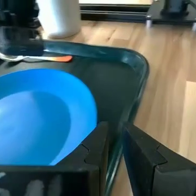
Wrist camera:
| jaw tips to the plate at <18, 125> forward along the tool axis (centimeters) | 14.3 |
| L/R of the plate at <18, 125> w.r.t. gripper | left |
